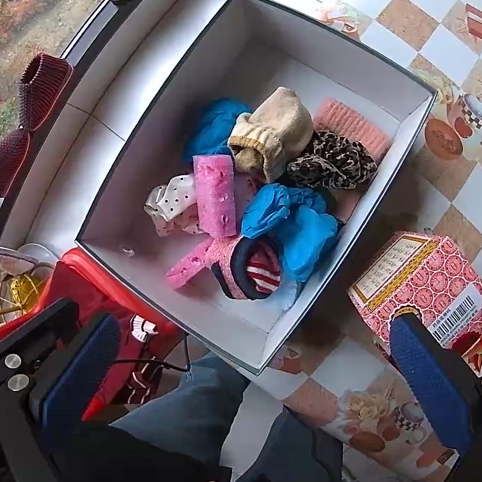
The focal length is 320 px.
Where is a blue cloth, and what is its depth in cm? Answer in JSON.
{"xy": [292, 215], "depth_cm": 26.6}
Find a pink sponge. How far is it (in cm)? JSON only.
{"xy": [213, 170], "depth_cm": 26.1}
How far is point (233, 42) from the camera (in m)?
0.309
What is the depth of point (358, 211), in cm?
27.3
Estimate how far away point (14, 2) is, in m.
1.653
